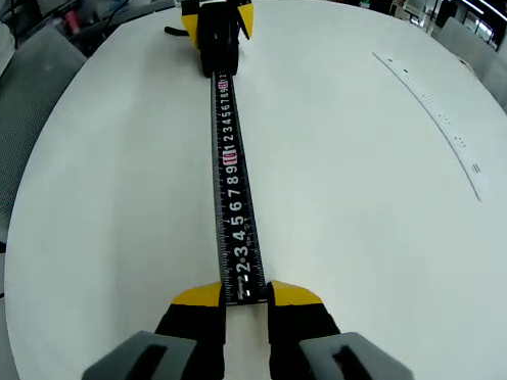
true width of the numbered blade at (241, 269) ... 2.3 centimetres
